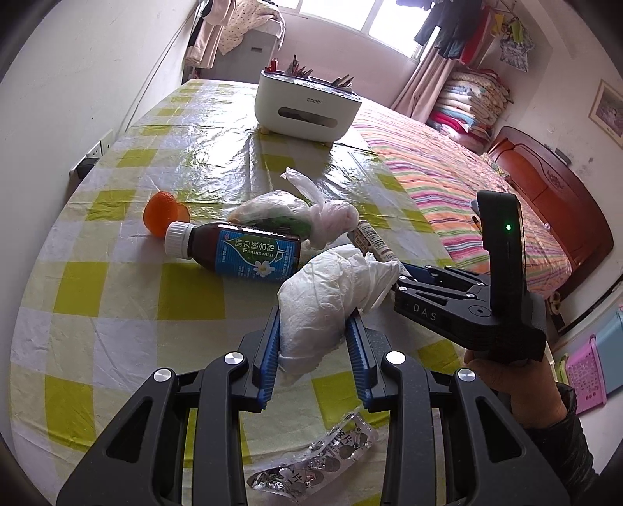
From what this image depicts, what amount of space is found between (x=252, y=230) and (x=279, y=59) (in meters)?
2.572

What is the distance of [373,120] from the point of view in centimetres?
80.7

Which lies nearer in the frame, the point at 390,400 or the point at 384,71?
the point at 390,400

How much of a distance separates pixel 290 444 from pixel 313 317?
0.105 m

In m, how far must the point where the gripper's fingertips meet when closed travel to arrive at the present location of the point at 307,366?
0.032

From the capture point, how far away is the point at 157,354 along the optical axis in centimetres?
13.5

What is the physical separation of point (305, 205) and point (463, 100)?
2812mm

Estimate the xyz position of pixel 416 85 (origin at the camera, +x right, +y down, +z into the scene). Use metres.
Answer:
(1.205, -1.987, 2.086)

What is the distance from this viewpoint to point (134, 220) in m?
0.199

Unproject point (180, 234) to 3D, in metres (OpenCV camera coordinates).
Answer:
(-0.105, -0.017, 0.170)

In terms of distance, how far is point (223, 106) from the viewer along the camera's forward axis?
18.94 inches

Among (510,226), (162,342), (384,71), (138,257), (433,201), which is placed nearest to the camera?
(510,226)

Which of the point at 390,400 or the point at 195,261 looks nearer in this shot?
the point at 390,400

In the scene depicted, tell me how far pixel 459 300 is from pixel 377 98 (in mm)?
2972

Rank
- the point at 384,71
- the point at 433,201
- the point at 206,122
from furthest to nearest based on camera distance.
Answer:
the point at 384,71, the point at 433,201, the point at 206,122

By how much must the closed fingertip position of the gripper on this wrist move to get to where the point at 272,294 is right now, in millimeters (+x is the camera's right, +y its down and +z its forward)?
(-35, -1, 73)

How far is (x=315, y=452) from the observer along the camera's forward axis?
0.123m

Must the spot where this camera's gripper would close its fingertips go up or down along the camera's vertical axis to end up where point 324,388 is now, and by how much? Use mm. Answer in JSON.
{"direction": "down", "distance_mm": 66}

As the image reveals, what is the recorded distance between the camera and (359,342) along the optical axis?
0.088m

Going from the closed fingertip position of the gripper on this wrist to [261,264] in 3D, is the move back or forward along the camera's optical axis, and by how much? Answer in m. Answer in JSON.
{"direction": "forward", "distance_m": 0.051}

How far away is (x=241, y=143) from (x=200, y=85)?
49.7 cm

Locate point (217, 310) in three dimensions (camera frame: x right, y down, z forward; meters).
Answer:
(-0.075, 0.043, 0.177)

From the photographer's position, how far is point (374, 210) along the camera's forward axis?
1.148 ft

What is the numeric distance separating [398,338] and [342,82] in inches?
20.39

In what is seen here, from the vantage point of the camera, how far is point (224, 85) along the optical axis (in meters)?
0.630

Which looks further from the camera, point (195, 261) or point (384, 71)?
point (384, 71)

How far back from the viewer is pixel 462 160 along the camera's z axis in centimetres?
104.3
